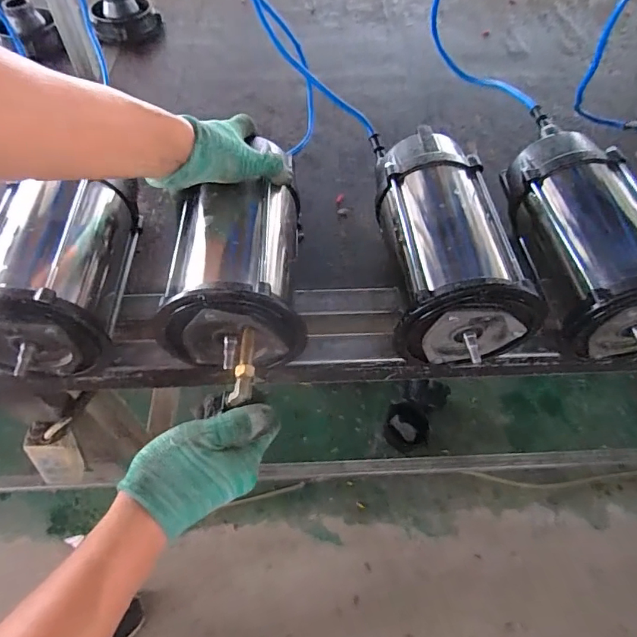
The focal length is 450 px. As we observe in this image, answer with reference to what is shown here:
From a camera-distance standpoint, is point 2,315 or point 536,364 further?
point 536,364

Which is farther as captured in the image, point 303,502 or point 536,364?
point 303,502

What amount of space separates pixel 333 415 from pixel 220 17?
3.390ft

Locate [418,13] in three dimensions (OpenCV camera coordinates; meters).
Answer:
(0.212, -0.650, 0.958)

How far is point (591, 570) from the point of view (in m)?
1.140

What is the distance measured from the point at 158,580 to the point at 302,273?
0.929 metres

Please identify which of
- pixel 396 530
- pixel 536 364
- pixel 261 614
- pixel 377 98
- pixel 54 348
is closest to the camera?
pixel 54 348

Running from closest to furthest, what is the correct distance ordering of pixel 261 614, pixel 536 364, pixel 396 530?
pixel 536 364
pixel 261 614
pixel 396 530

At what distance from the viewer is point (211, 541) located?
1.138m

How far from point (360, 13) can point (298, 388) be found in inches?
38.06

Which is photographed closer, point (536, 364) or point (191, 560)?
point (536, 364)

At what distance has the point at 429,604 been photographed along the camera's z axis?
1.084 m

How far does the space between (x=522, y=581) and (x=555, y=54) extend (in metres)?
1.178

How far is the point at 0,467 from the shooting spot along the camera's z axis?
1233 millimetres

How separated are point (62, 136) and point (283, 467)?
34.56 inches

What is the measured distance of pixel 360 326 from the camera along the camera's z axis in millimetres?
526

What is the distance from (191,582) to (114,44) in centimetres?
118.7

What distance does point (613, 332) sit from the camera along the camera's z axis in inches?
17.89

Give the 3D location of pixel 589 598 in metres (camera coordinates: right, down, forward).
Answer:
(0.664, 0.684, 1.099)

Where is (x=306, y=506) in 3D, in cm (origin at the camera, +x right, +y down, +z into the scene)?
(-3.1, 49.9, 119.2)

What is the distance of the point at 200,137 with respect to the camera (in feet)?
1.334

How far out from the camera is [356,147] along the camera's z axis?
70.6cm

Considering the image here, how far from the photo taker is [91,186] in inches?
19.11
